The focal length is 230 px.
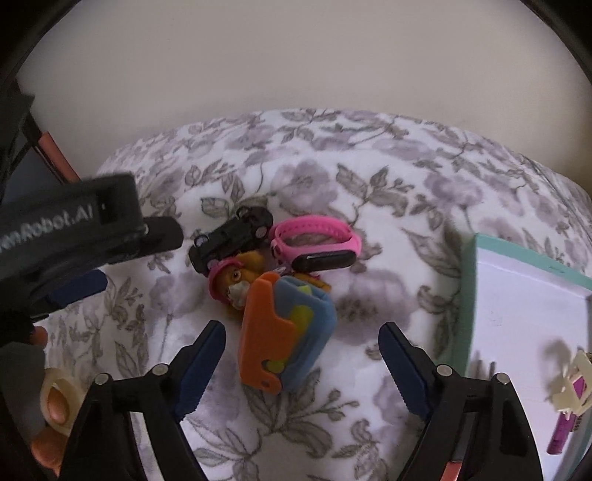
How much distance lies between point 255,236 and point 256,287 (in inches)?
2.58

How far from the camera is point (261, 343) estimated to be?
0.115 meters

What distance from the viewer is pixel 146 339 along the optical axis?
0.539ft

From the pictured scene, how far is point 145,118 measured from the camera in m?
0.397

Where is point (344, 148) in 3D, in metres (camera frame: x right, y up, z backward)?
(0.051, 0.129, -0.236)

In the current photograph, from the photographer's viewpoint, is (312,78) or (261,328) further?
(312,78)

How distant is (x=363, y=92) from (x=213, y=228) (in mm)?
288

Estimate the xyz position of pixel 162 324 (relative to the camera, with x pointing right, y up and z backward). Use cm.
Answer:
(-12.2, -5.6, -16.9)

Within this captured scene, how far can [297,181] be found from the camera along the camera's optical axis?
0.213m

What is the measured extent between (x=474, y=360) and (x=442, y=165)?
20.1cm

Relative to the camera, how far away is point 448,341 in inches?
4.96

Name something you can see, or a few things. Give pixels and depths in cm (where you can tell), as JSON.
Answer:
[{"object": "teal-rimmed white tray", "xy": [467, 296], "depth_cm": 12.0}, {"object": "cream clip", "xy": [570, 380]}, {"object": "black toy car", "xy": [231, 236], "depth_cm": 16.9}, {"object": "pink wristband watch", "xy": [317, 245]}, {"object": "pink hat", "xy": [216, 280], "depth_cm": 14.3}, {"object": "floral blanket", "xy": [370, 178], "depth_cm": 20.2}]

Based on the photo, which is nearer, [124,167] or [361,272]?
[361,272]

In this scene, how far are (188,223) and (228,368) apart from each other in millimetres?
157

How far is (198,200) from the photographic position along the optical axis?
9.31 inches

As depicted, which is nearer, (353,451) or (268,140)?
(353,451)

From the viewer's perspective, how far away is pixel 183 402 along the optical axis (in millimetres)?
62

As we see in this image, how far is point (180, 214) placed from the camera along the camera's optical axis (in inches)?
9.15
